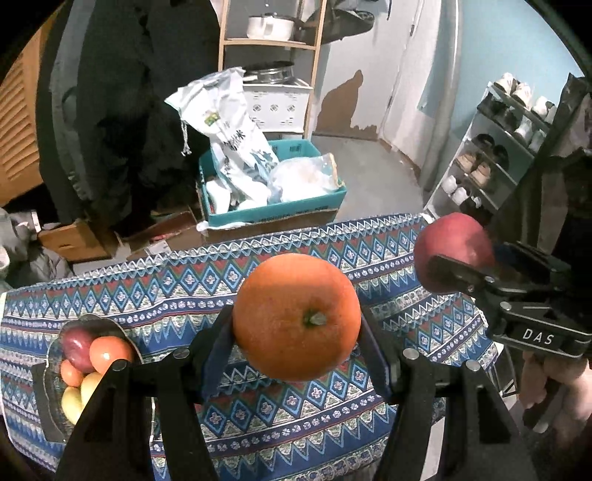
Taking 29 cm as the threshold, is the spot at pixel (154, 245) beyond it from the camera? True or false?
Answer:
true
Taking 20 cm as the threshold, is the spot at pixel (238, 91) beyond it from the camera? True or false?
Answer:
true
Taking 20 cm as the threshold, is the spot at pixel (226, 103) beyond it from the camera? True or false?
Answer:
true
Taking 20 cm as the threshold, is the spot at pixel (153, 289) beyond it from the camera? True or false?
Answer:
true
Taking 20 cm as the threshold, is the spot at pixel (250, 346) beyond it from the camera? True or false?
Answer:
false
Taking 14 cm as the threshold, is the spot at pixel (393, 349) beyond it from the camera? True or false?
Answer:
false
